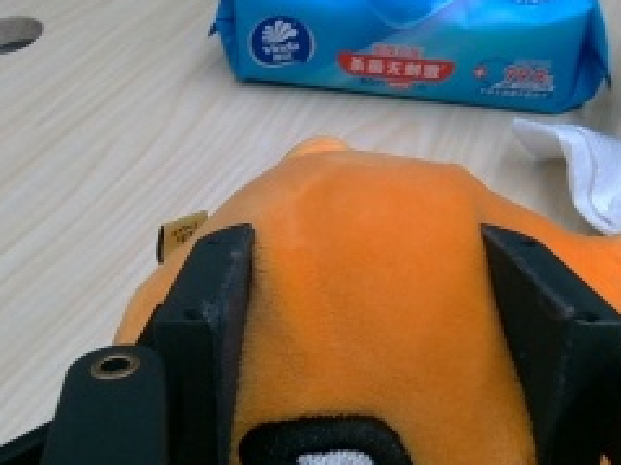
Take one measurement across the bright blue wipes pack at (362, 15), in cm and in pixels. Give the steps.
True span ≈ 19.4 cm
Endpoints: (216, 15), (601, 15)
Apparent span = 601 − 216 = 385 px
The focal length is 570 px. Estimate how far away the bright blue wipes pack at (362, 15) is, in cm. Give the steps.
Depth = focal length × true span / apparent span = 570 × 19.4 / 385 = 28.7 cm
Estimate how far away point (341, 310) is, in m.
0.09
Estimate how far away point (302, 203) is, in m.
0.10
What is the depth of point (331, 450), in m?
0.08
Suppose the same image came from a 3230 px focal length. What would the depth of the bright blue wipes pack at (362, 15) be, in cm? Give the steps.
Depth = focal length × true span / apparent span = 3230 × 19.4 / 385 = 162.8 cm
